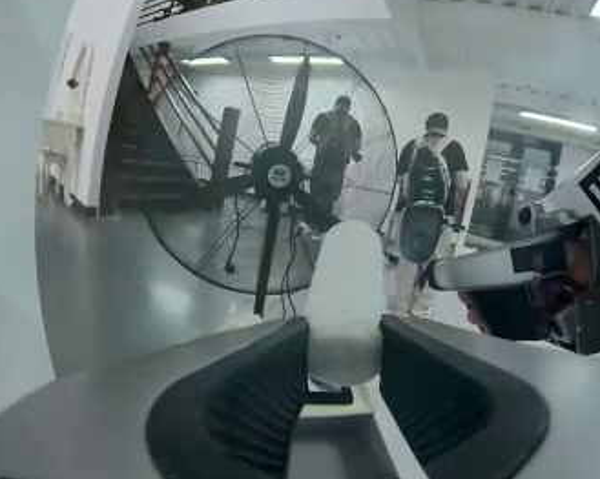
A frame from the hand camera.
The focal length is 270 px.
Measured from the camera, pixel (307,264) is 93.7 centimetres away.
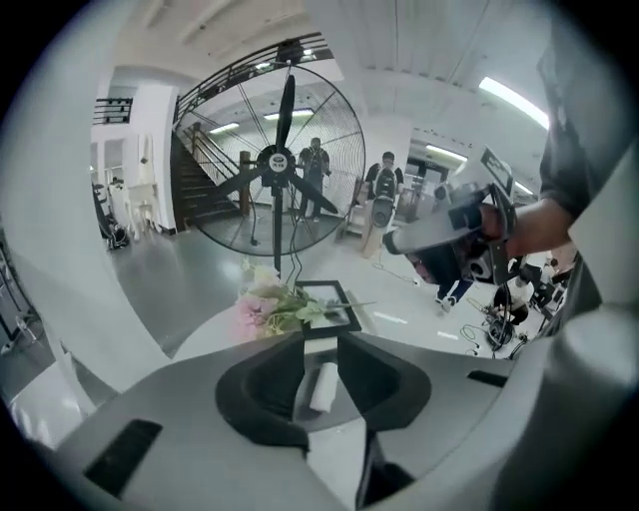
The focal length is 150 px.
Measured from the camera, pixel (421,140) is 278.5 centimetres away.
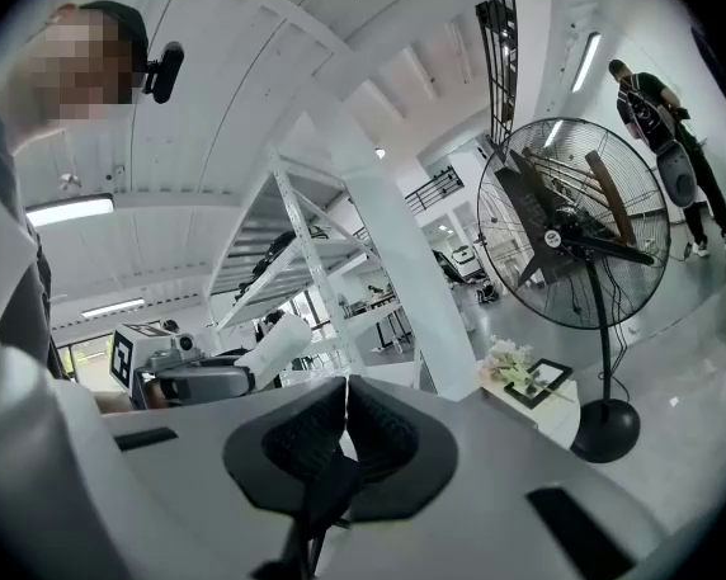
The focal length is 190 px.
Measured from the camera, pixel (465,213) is 474.0 centimetres away.
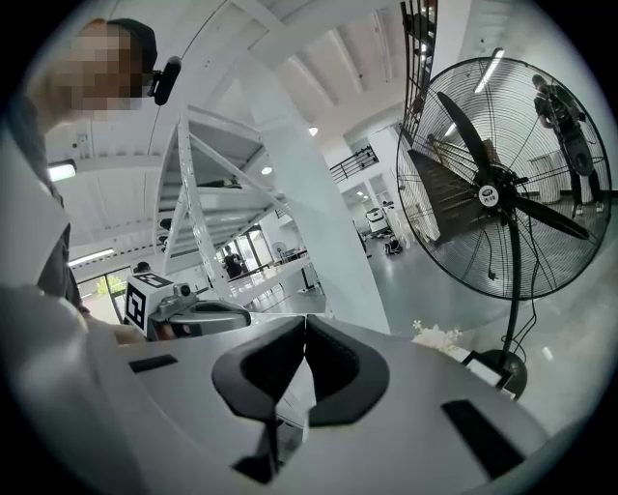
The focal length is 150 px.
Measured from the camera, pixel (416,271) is 165.0 centimetres away.
